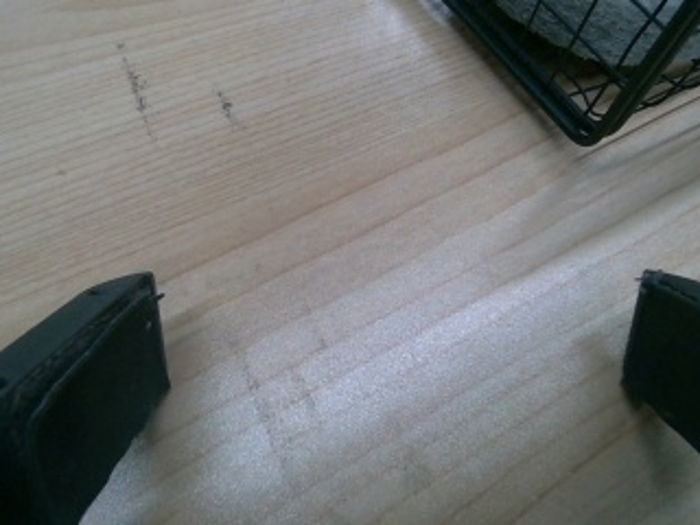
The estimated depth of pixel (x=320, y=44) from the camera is 14.0 centimetres.
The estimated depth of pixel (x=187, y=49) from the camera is 13.9 centimetres.
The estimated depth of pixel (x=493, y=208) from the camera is 11.5 centimetres.
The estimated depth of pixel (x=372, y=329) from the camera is 10.1 centimetres.
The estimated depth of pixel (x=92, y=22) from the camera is 14.4 centimetres.
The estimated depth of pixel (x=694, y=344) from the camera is 7.2 centimetres.
